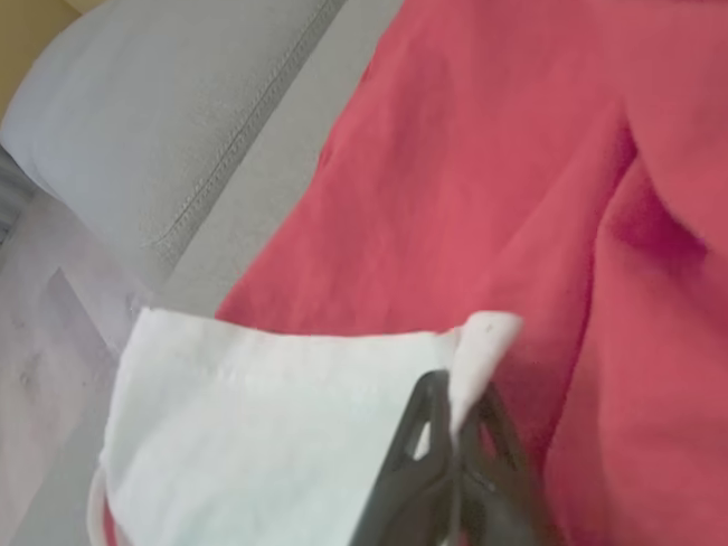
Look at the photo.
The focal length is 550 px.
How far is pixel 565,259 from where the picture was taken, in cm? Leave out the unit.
10.2
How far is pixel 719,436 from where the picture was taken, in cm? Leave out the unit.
7.2
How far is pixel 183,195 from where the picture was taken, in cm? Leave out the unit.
49.7
